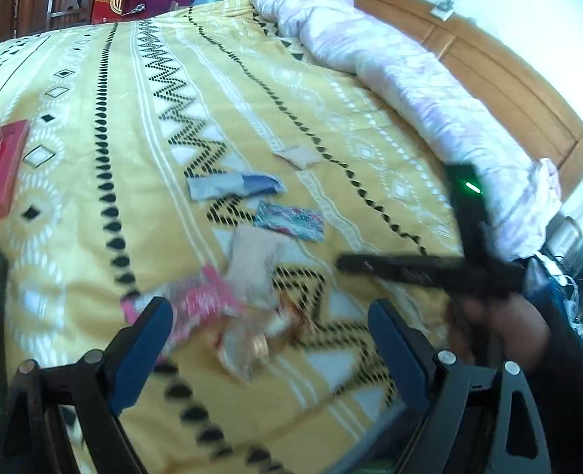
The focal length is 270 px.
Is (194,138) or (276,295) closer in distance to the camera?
(276,295)

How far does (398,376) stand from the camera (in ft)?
0.27

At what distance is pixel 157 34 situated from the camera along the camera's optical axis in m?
0.58

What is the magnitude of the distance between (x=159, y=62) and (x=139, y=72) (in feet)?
0.23

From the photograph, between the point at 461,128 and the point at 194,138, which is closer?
the point at 194,138

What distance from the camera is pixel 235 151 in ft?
1.10

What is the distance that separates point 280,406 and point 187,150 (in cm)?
29.9

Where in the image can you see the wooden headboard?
(499,85)

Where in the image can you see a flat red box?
(1, 175)

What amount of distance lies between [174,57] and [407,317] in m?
0.69

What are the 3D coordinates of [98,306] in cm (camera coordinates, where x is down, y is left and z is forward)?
(5.4, 14.5, 15.6)

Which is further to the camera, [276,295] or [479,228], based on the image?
[276,295]

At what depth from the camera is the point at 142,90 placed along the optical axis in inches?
13.97

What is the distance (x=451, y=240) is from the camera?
36.5cm

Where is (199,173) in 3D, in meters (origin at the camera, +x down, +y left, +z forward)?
(-0.074, 0.105, 0.287)

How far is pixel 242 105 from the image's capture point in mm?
421

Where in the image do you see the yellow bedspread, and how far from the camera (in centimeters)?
(108,227), 19.9 centimeters

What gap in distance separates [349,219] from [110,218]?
27.4cm

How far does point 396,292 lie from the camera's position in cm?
27.5

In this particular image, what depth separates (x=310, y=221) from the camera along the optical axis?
301mm
